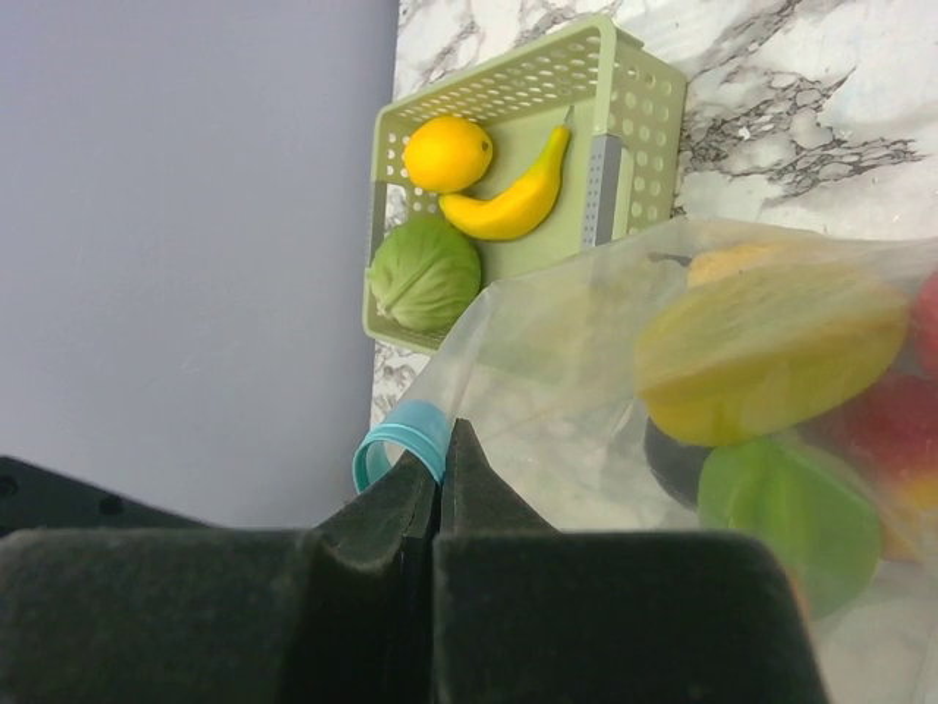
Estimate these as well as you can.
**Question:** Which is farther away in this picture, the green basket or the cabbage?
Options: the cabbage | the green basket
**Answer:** the cabbage

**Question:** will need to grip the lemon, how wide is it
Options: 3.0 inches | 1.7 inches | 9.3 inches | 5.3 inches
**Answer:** 3.0 inches

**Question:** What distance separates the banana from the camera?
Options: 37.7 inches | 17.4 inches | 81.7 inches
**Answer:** 17.4 inches

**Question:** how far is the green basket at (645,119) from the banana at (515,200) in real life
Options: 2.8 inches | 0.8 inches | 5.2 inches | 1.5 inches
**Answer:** 5.2 inches

